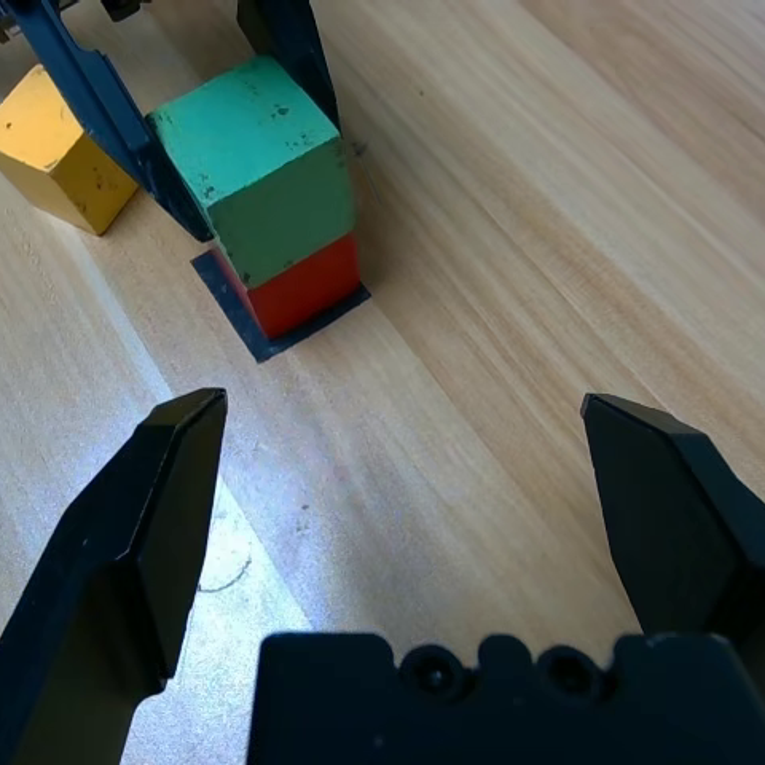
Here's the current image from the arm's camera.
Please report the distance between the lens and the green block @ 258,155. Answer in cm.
16.3 centimeters
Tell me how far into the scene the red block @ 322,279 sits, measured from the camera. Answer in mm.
219 millimeters
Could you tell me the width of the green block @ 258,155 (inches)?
1.6 inches
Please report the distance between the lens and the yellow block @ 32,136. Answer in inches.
9.0 inches
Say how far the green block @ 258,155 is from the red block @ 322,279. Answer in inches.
2.4 inches
